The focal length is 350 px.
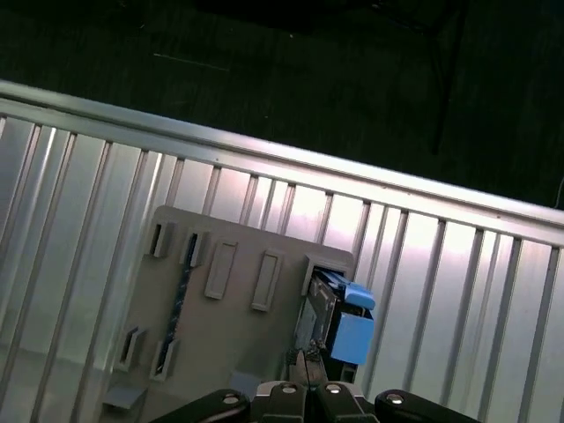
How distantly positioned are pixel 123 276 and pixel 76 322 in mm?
68

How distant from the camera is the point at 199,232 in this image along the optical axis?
1.082 ft

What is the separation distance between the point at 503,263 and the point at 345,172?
0.618ft

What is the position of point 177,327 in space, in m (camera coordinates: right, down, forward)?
(-0.103, 0.110, 0.346)

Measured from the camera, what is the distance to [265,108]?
45.70 inches

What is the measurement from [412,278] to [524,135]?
1.122 metres

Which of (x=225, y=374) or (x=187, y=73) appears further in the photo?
(x=187, y=73)

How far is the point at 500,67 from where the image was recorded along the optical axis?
1.191 m

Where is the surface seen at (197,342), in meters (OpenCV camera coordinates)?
(-0.082, 0.125, 0.346)

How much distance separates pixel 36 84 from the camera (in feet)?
3.872

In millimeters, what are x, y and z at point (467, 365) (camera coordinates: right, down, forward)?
(189, 151, 349)

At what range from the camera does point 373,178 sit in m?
0.360

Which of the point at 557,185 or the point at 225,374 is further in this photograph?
the point at 557,185

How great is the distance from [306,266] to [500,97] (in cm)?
119.6

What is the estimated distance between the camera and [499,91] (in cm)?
118.3

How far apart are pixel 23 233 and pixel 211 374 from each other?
243 millimetres

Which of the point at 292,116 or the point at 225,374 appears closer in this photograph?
the point at 225,374

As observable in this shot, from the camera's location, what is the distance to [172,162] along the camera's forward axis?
0.362m

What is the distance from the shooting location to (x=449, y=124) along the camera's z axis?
1165 mm

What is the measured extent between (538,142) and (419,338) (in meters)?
1.163

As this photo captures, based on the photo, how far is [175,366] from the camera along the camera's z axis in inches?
13.57
